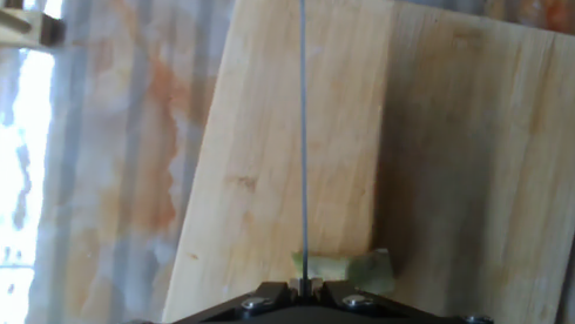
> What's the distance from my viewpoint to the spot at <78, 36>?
About 355 millimeters from the camera.
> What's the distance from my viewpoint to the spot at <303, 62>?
About 326 millimeters from the camera.
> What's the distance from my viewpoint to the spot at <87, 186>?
About 357 millimeters from the camera.
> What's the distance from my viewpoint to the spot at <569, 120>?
About 316 millimeters from the camera.
